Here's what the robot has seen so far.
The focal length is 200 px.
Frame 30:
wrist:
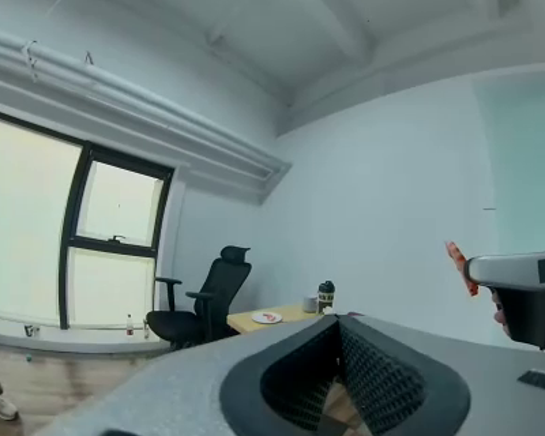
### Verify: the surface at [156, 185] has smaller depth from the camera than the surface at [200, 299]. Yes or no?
no

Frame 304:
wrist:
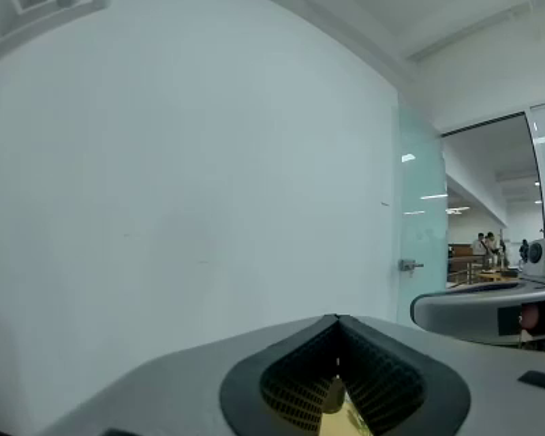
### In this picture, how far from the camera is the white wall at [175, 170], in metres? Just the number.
0.78

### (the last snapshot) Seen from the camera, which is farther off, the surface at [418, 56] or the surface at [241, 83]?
surface at [418, 56]

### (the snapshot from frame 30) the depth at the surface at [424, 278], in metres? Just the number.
1.04

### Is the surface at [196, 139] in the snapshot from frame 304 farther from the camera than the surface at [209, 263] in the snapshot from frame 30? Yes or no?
no

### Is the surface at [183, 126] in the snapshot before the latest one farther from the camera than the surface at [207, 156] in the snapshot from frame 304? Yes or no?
yes

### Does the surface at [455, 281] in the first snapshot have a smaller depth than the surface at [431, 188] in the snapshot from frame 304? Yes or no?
yes

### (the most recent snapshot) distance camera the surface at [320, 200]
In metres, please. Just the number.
1.02

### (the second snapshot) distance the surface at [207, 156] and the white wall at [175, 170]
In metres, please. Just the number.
0.14

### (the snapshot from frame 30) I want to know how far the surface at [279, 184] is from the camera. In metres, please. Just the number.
2.43

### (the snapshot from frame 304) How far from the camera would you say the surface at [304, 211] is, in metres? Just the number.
0.98

